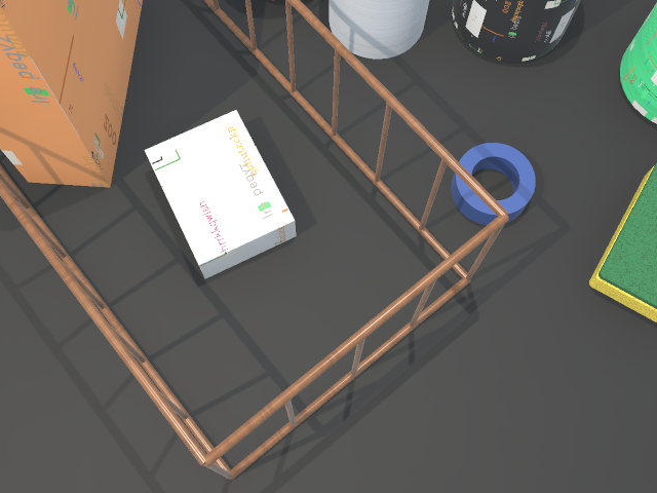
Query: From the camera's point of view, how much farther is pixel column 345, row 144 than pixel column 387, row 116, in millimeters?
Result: about 95 mm
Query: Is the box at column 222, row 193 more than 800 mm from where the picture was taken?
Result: no
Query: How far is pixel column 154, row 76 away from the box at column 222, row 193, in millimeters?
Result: about 125 mm
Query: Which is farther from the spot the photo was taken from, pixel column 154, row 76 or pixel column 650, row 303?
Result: pixel column 154, row 76
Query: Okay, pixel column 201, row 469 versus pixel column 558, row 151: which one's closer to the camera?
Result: pixel column 201, row 469
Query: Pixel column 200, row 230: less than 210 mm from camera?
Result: no
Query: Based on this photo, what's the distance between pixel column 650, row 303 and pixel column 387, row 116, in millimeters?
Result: about 203 mm
